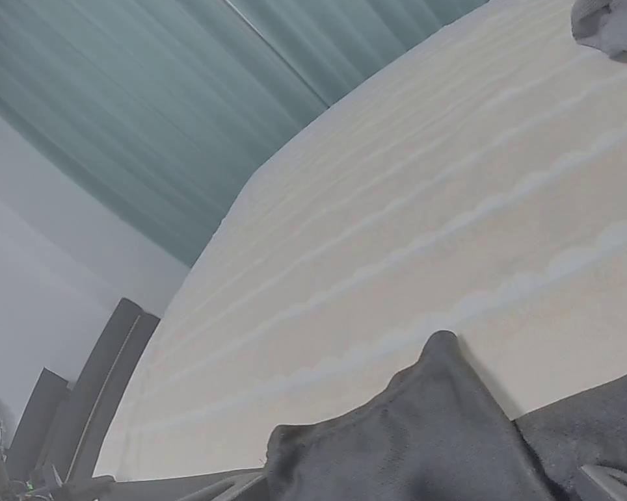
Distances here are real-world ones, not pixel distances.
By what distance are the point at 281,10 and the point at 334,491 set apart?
5.380 feet

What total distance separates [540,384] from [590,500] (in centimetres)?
5.9

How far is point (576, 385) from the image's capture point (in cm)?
9.5

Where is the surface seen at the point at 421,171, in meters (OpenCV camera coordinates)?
(0.101, -0.078, 0.315)

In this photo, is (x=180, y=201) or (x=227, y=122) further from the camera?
(x=180, y=201)

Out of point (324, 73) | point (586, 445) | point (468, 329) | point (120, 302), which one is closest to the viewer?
point (586, 445)

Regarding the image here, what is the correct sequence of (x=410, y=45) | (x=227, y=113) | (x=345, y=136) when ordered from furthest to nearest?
(x=227, y=113) > (x=410, y=45) > (x=345, y=136)

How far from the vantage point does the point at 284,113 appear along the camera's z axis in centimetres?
162.8

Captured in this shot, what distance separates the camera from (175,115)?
180.7 cm

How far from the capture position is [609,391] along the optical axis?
0.078 meters

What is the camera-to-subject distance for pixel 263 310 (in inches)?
15.51

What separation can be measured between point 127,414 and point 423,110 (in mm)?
827

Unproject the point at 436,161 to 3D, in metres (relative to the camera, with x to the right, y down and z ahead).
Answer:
(0.113, -0.088, 0.306)

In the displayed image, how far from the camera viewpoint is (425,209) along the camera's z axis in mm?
265

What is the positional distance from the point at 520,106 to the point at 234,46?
1561 millimetres

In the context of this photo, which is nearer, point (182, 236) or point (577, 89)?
point (577, 89)

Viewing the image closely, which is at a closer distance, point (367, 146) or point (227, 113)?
point (367, 146)

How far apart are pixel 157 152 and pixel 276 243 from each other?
180.5 centimetres

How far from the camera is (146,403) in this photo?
602mm

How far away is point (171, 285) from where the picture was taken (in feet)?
8.286

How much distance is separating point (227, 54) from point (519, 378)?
1.771 meters

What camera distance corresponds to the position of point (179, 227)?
239.9 cm

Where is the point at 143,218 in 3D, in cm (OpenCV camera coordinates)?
(-121.7, -24.8, 241.9)
